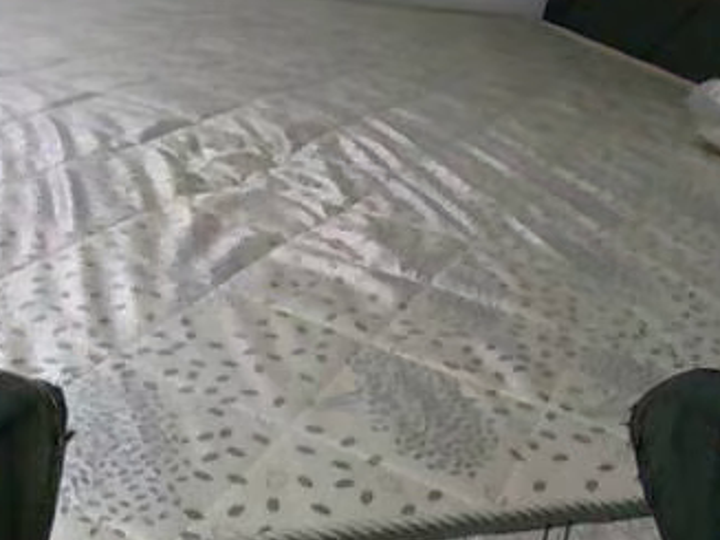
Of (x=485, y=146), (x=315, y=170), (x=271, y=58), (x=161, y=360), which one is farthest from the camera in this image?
(x=271, y=58)

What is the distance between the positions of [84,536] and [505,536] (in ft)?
0.566

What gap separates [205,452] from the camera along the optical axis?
1.236 ft

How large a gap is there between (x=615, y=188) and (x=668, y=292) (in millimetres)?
232

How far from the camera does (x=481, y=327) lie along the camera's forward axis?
0.534 meters

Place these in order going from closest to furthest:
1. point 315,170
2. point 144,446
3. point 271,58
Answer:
point 144,446
point 315,170
point 271,58

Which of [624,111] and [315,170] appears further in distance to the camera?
[624,111]

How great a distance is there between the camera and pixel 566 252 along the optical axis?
2.230ft

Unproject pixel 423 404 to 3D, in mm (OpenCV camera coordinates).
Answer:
(31, 67, 445)

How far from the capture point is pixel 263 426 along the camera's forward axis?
15.79 inches

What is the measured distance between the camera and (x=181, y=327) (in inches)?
18.37

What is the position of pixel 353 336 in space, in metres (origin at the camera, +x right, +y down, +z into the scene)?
(-0.004, 0.037, 0.495)

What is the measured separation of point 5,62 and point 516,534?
707 millimetres

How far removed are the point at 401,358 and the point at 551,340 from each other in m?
0.106

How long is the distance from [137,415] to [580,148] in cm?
69.8

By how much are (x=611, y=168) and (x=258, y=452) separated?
64.0 centimetres

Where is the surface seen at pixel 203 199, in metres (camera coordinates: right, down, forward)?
(-0.112, -0.050, 0.638)

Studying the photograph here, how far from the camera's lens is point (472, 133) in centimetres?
94.6

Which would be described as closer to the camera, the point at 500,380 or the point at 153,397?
the point at 153,397

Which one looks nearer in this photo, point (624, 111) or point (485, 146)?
point (485, 146)

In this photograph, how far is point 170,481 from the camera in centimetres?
35.4

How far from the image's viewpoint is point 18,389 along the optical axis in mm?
87

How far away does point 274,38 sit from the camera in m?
1.199
